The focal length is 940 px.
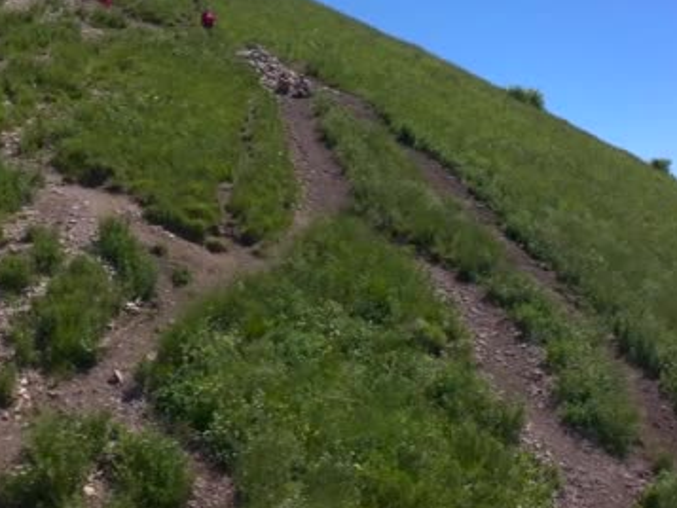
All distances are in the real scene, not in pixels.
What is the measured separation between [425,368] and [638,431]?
4.03 m

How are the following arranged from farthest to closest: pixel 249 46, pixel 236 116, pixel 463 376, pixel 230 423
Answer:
1. pixel 249 46
2. pixel 236 116
3. pixel 463 376
4. pixel 230 423

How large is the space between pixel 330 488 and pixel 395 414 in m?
2.18

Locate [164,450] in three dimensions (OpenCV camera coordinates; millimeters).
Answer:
(-2385, 2683, 12660)

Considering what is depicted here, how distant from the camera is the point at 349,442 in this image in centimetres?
1360

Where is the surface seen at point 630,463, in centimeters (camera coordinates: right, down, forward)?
(492, 354, 1601)

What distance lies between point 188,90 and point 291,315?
11.7 meters

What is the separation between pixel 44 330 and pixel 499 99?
29474 mm

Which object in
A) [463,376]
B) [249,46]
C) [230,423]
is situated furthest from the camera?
[249,46]

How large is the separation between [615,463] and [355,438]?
494cm

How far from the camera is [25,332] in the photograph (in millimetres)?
14736

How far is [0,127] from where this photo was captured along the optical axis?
21.8 meters

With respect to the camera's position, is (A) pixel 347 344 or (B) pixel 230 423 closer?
(B) pixel 230 423

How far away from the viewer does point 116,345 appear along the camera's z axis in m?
15.3

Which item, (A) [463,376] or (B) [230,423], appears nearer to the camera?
(B) [230,423]

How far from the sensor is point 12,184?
18.9m

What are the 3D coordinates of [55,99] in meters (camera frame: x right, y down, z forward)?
(-7.39, -4.05, 24.18)

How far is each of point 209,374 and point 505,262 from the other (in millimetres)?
9183

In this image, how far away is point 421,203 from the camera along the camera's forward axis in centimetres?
2296

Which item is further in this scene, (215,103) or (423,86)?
(423,86)

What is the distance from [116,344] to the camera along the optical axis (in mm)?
15322

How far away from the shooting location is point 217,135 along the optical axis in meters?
23.8

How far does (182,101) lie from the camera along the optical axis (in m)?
25.4
